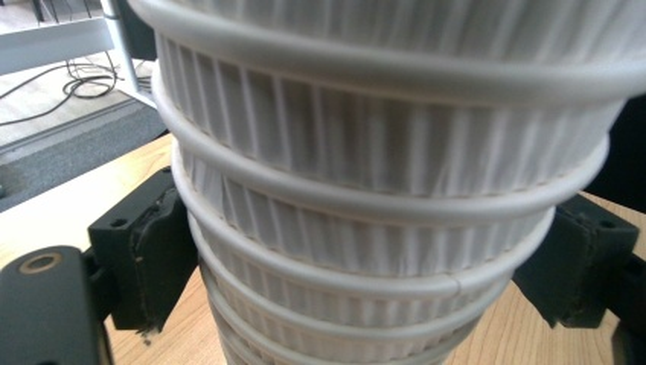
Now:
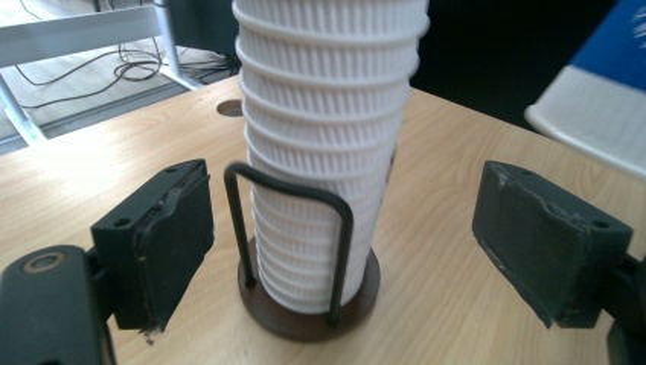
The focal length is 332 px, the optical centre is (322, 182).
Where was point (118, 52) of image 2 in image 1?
[66, 67]
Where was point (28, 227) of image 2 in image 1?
out of view
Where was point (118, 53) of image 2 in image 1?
[66, 68]
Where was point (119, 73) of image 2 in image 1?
[69, 91]
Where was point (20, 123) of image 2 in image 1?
out of view
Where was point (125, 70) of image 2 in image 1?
[76, 87]
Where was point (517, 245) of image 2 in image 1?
on the gripper
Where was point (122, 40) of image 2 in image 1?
[70, 56]
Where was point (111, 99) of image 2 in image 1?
[62, 121]
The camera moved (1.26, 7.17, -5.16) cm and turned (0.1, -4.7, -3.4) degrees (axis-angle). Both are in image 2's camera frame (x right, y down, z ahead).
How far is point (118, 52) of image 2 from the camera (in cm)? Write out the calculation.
Same point in image 1: (66, 67)
Lens distortion: small
Corrected for the turn = (66, 67) rotated by (-0.1, 4.7, 3.4) degrees = (114, 61)
Disparity in y = 61 − 52 = 9 px, too small to triangulate
Depth by eye ≈ 203.3 cm
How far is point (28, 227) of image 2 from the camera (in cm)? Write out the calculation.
Same point in image 1: out of view, so can't triangulate
Depth by eye ≈ 27.5 cm
